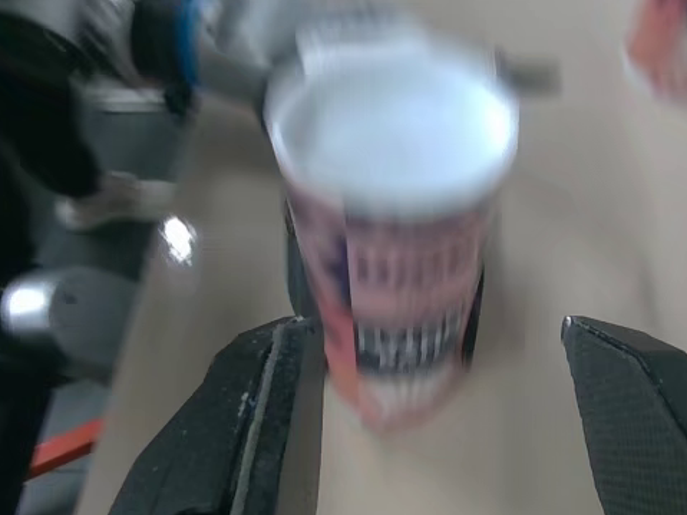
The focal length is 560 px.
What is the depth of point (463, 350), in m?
0.251
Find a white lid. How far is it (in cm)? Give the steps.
Location: (402, 126)
Edges: (268, 127), (517, 127)
Apparent size = 517 − 268 = 249 px
Actual size ≈ 6.7 cm
Depth = focal length × actual size / apparent size = 560 × 6.7 / 249 = 15.1 cm
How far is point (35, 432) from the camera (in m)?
0.406
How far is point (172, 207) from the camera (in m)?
0.323
